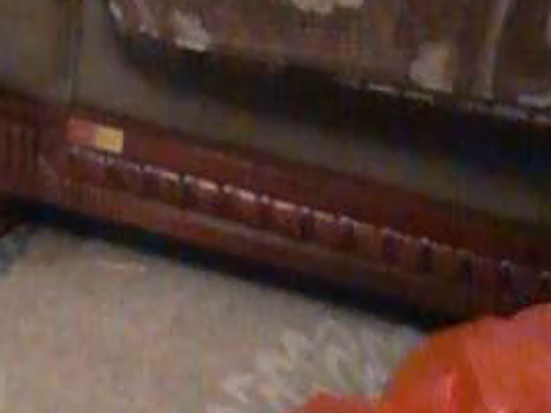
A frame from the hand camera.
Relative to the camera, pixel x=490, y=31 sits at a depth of 21.5 in.
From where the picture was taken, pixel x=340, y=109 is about 26.0 in away.
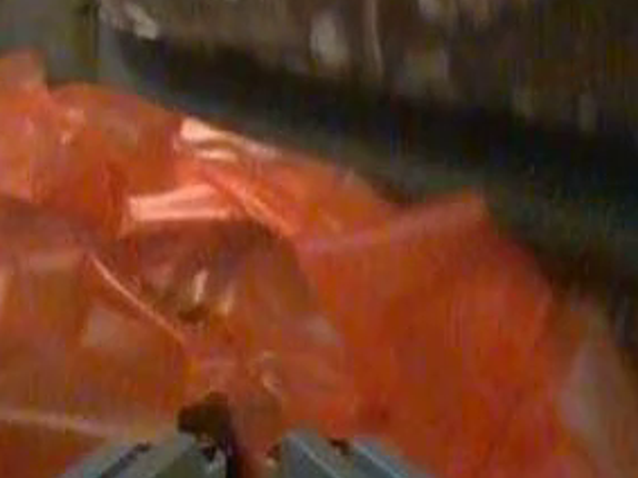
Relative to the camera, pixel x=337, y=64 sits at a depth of 24.9 in.
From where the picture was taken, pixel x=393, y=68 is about 24.2 in away.
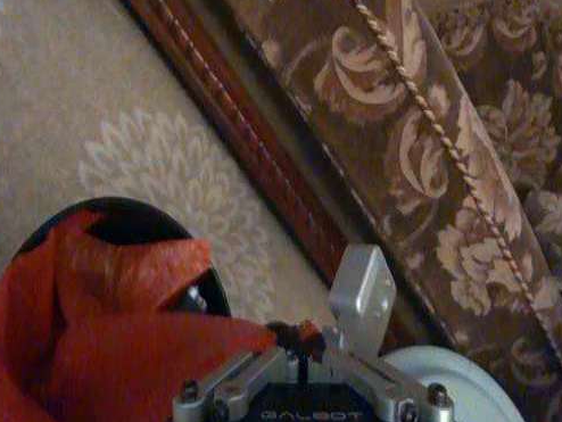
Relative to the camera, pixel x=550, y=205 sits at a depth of 44.3 in.
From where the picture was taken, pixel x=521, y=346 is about 30.0 in away.
